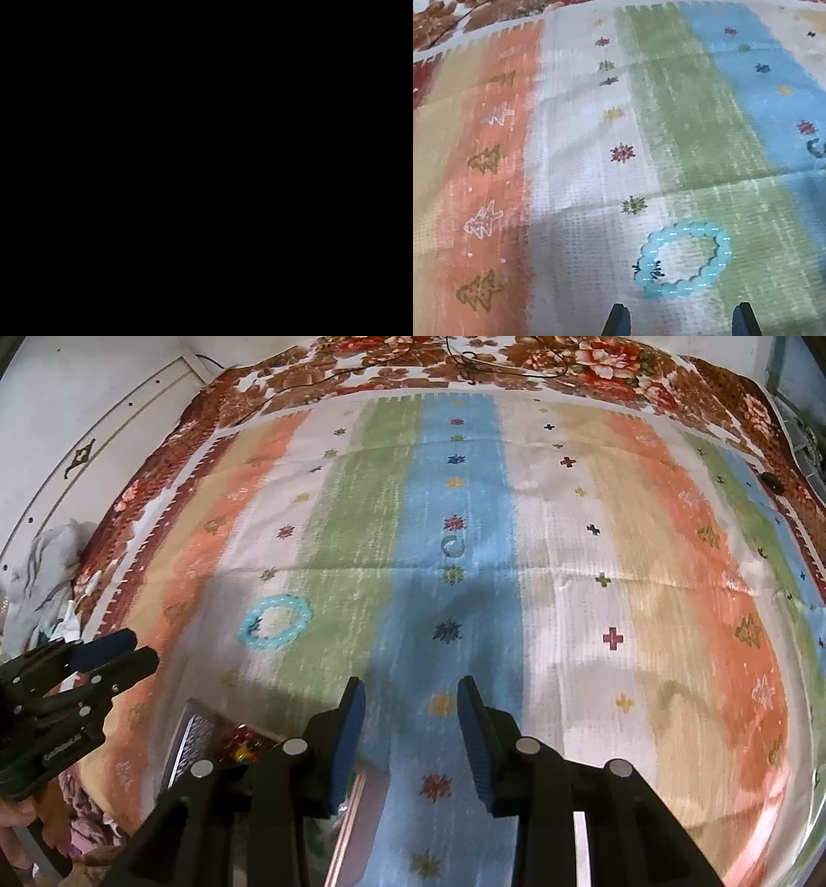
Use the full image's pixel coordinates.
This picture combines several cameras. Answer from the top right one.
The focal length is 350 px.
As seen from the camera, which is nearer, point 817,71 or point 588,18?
point 817,71

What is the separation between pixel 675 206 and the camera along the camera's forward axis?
0.278 m

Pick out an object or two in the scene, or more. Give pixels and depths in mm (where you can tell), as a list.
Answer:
- striped pastel bedcover (506, 206): 293 mm
- light-blue beaded bracelet (683, 259)

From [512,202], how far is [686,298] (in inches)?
6.67

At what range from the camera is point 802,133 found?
32.1 centimetres

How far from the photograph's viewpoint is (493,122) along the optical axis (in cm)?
37.4

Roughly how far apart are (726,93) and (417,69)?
1.659 ft

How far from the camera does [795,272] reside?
0.744 feet

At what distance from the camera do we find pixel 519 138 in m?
0.350

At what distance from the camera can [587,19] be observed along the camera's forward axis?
0.530m

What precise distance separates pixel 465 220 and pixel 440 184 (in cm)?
6.5

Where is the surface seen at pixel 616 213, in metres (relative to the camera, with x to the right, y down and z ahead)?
(-0.002, 0.037, 0.277)

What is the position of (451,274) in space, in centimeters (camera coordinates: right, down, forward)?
(-14.3, 8.0, 25.5)

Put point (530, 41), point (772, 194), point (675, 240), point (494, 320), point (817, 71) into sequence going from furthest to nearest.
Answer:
point (530, 41) → point (817, 71) → point (772, 194) → point (675, 240) → point (494, 320)

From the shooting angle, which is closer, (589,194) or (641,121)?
(589,194)

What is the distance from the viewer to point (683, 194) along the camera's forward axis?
0.285m

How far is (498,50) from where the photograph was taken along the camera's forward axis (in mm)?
497

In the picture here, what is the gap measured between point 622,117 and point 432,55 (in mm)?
424
